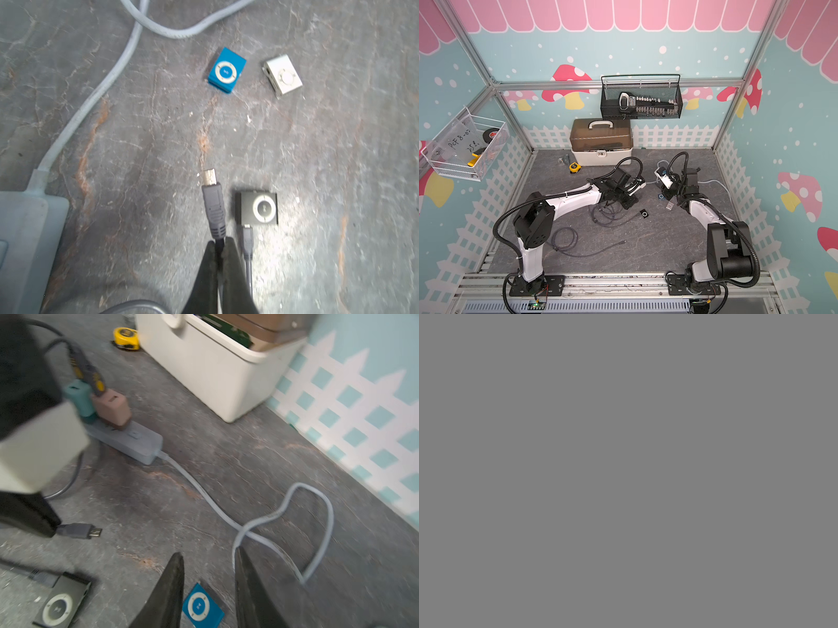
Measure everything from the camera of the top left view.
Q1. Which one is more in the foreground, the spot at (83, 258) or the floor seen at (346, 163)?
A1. The spot at (83, 258) sits closer.

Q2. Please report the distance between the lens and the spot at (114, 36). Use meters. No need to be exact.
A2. Maybe 0.19 m.

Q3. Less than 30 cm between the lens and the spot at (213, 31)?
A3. yes

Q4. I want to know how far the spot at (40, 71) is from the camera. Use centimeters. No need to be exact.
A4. Around 17 cm.

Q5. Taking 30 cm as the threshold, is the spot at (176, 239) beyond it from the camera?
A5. no

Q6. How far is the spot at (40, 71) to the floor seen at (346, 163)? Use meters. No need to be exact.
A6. They're about 0.33 m apart.

